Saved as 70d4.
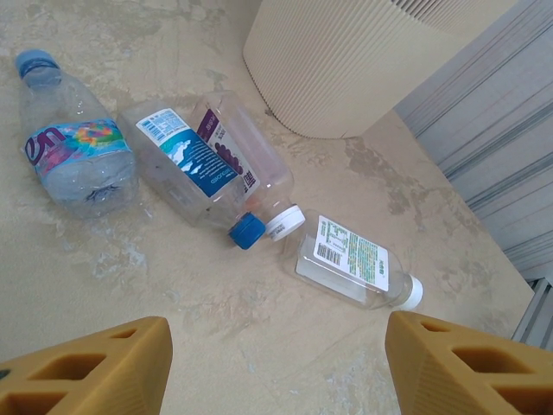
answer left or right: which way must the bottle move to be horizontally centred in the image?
right

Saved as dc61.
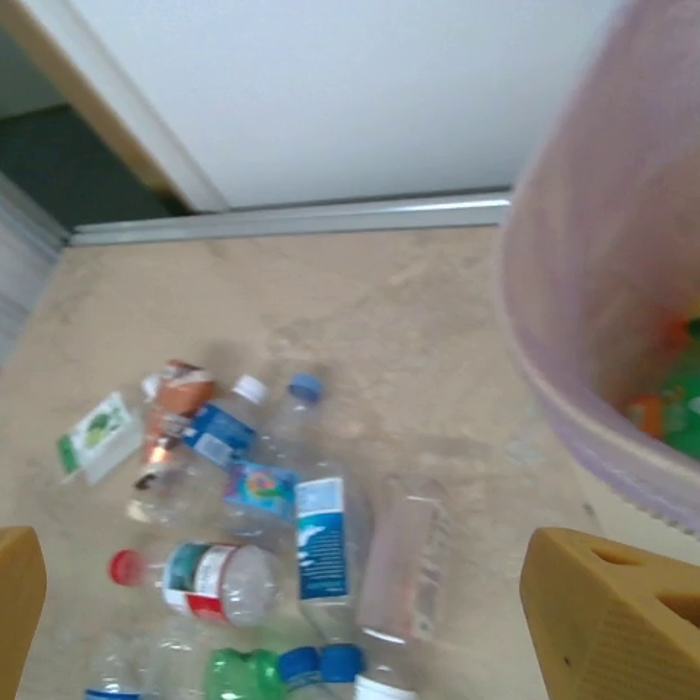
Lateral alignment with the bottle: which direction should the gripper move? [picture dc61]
left

